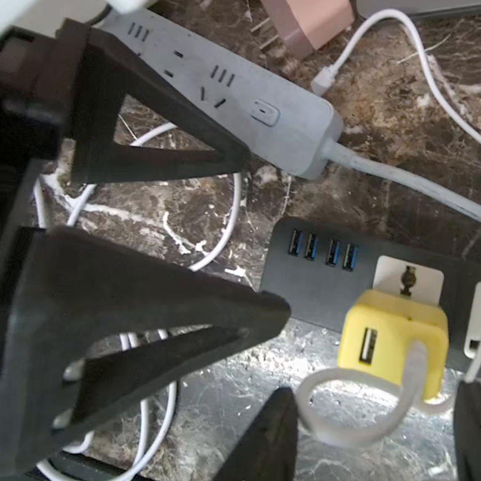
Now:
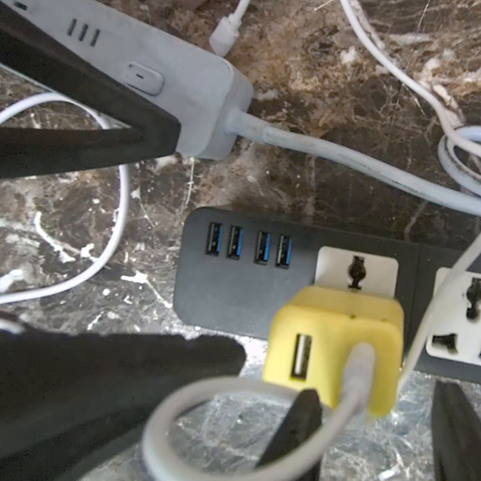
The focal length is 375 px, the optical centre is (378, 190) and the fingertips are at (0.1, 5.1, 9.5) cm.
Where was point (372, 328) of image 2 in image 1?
[425, 330]
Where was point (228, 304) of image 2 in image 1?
[303, 297]
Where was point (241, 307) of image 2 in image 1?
[313, 301]
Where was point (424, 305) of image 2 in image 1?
[467, 314]
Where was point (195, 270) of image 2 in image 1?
[278, 267]
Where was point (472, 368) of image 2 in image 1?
out of view
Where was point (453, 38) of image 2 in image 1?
out of view
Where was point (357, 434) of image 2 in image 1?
[411, 429]
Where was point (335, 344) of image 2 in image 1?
[397, 340]
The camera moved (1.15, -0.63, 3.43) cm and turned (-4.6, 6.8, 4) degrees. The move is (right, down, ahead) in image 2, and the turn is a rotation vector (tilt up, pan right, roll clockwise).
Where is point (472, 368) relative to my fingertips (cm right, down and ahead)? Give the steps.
In image 1: out of view, so can't triangulate
Depth ~ 15.3 cm
Right of the camera ~ 3.8 cm
Down from the camera ~ 6.8 cm
From the fingertips = (right, down, depth) - fingertips = (3.8, 6.8, 15.3) - (0.1, 5.1, 9.5) = (3.7, 1.7, 5.8) cm
Would closing now pinch that exact spot? no
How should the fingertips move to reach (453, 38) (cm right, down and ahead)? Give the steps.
In image 1: out of view, so can't triangulate
Depth ~ 18.5 cm
Right of the camera ~ 3.7 cm
Down from the camera ~ -7.0 cm
From the fingertips = (right, down, depth) - fingertips = (3.7, -7.0, 18.5) - (0.1, 5.1, 9.5) = (3.6, -12.1, 9.0) cm
Would closing now pinch that exact spot? no
